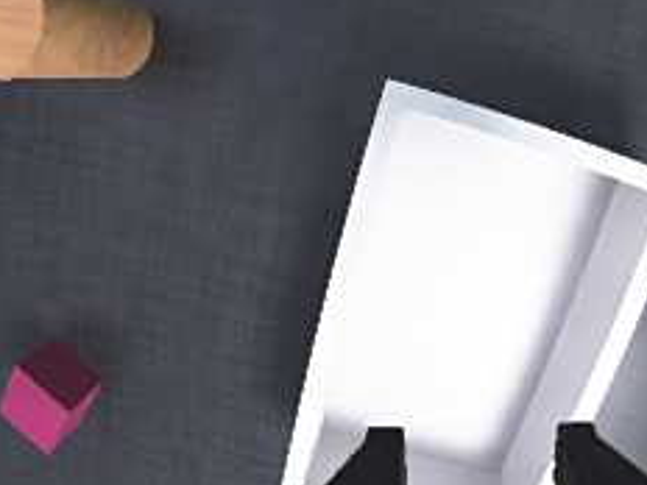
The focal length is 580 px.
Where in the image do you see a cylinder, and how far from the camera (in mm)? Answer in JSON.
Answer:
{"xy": [57, 32], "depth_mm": 182}

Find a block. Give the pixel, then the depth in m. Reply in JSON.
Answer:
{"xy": [48, 394], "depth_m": 0.267}

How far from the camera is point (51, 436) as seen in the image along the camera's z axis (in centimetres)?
27.4

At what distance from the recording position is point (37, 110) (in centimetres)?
27.3

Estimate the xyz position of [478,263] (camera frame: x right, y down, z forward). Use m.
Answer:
(0.067, 0.009, 0.246)

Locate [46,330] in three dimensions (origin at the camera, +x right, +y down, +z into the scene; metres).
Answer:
(-0.159, 0.045, 0.303)

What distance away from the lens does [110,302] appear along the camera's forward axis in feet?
0.950

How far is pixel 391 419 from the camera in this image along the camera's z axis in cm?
27.2

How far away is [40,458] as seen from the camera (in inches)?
12.98

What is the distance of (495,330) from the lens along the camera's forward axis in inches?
9.92

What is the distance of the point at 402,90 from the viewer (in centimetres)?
18.4

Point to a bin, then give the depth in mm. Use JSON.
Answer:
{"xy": [475, 310], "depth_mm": 252}

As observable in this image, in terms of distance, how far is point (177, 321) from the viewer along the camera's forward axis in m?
0.284
